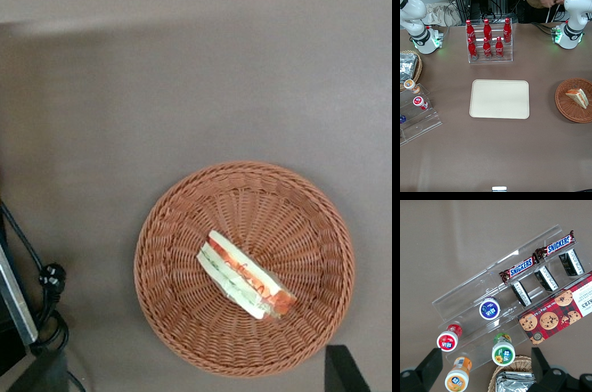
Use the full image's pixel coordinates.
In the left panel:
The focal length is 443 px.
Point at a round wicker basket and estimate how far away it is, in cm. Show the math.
Pixel: (172, 304)
Edges: (134, 269), (354, 269)
Size in the image = 354 - 134 = 220 px
Real size: about 29.4 cm
Depth = focal length * real size / size in the image = 443 * 29.4 / 220 = 59.2 cm
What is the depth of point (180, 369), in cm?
66.6
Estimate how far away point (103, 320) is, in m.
0.661
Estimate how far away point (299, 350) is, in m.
0.605
